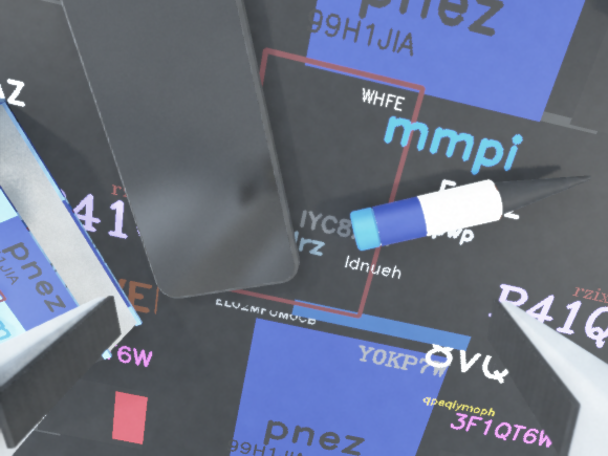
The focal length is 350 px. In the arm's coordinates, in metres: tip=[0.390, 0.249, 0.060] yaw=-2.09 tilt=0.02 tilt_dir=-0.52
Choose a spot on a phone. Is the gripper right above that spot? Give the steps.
Phone: pixel (183, 116)
Going straight down, the gripper lands at: (318, 228)
Offset right in the picture ≈ -0.059 m
Offset up in the picture ≈ 0.054 m
Picture right, in the arm's axes = (cos(yaw), sin(yaw)) = (cos(-2.09), sin(-2.09)) = (-0.496, -0.868)
Picture up, in the arm's axes = (-sin(yaw), cos(yaw)) = (0.868, -0.496)
Move = offset right × picture right + offset up × picture up = -0.059 × (-0.496, -0.868) + 0.054 × (0.868, -0.496) = (0.076, 0.024) m
Goal = tip + move = (0.390, 0.249) + (0.076, 0.024) = (0.466, 0.273) m
Distance to move = √(0.076² + 0.024²) = 0.080 m
Lined up (within 0.02 m)? 0.080 ≥ 0.02, so no
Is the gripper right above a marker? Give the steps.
Marker: pixel (451, 209)
Going straight down, the gripper lands at: (318, 228)
Offset right in the picture ≈ 0.059 m
Offset up in the picture ≈ 0.015 m
Picture right, in the arm's axes = (cos(yaw), sin(yaw)) = (cos(-2.09), sin(-2.09)) = (-0.496, -0.868)
Picture up, in the arm's axes = (-sin(yaw), cos(yaw)) = (0.868, -0.496)
Move = offset right × picture right + offset up × picture up = 0.059 × (-0.496, -0.868) + 0.015 × (0.868, -0.496) = (-0.016, -0.059) m
Goal = tip + move = (0.390, 0.249) + (-0.016, -0.059) = (0.374, 0.190) m
Distance to move = √((-0.016)² + (-0.059)²) = 0.061 m
Lined up (within 0.02 m)? 0.061 ≥ 0.02, so no
